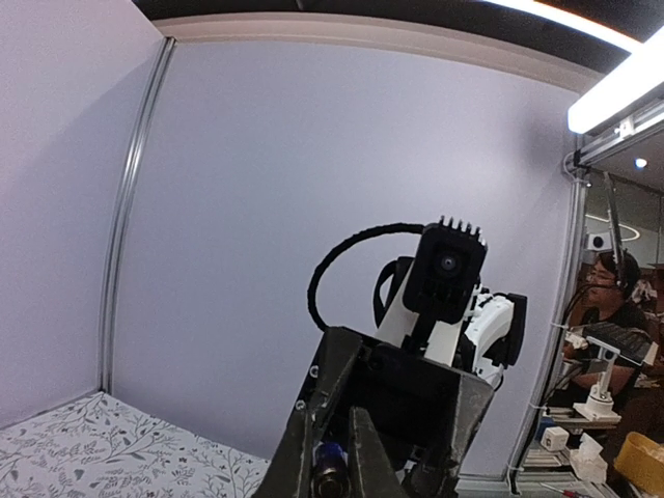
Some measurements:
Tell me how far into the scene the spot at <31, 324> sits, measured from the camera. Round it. About 53 centimeters.
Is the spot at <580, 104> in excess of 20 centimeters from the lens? Yes.
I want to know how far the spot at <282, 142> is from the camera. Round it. About 74 centimeters.
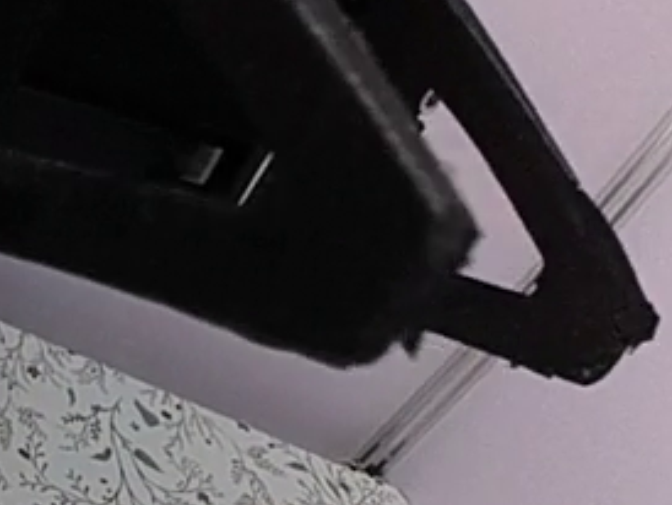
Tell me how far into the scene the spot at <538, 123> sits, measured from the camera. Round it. About 13 centimeters.
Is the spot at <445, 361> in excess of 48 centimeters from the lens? Yes.
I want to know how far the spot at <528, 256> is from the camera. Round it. About 90 centimeters.
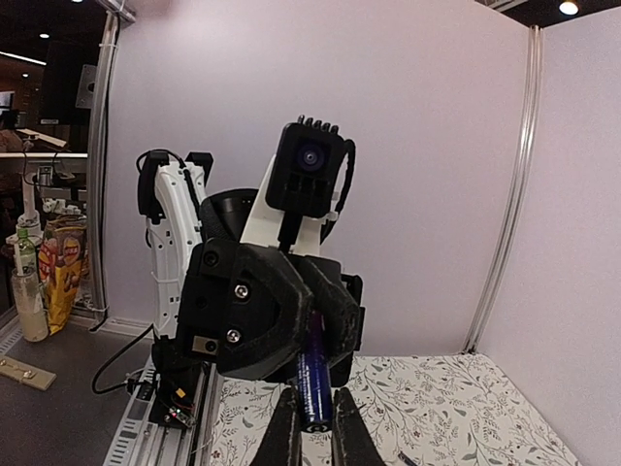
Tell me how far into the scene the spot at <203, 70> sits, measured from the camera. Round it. About 61 centimeters.
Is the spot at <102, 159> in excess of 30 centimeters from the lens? Yes.
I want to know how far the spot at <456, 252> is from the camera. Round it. About 80 centimeters.
